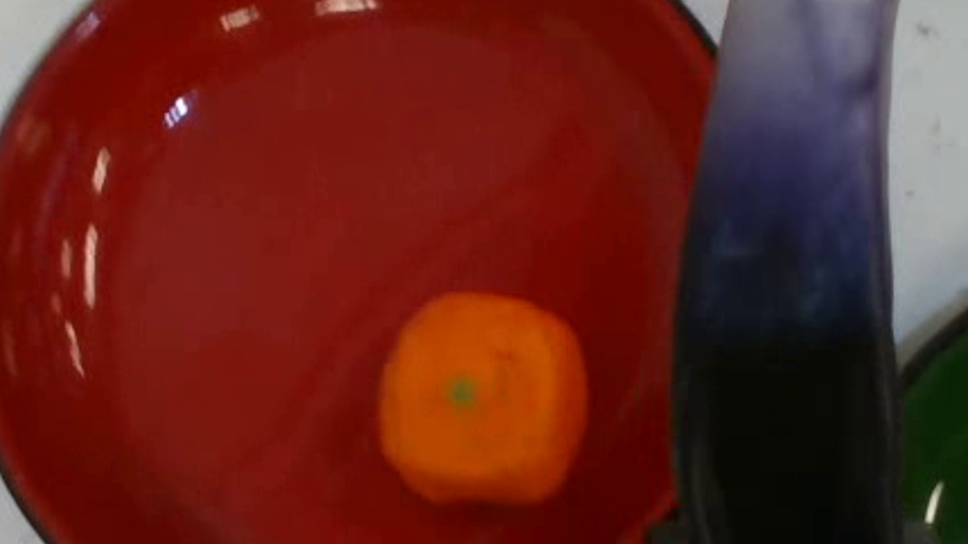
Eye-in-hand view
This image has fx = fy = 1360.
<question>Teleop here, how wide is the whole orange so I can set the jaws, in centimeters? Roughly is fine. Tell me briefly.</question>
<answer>About 6 centimetres, judging by the image.</answer>
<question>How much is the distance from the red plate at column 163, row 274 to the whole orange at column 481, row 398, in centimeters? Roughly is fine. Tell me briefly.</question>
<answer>~13 centimetres</answer>
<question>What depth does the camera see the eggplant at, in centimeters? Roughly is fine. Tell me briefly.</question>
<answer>15 centimetres from the camera.</answer>
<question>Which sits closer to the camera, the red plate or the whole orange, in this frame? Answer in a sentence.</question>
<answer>That's the whole orange.</answer>
